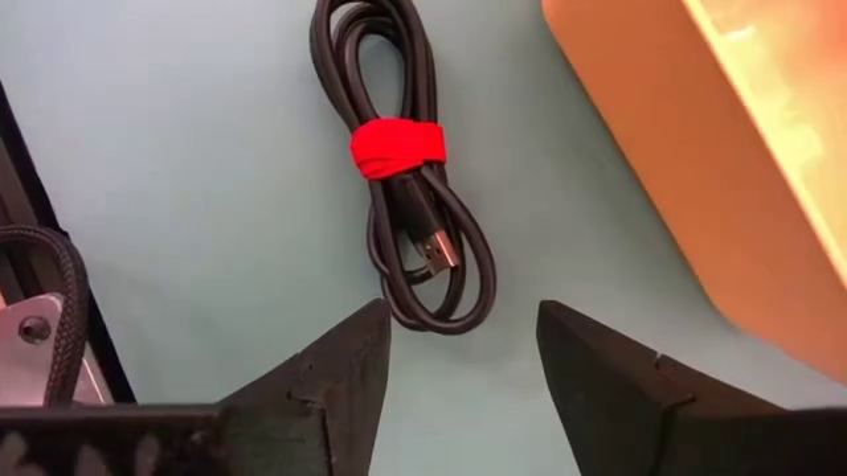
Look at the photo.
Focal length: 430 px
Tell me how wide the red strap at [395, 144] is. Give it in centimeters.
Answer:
1.8cm
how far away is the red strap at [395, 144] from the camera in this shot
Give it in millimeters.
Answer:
143mm
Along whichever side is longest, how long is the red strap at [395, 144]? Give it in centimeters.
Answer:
3.1cm
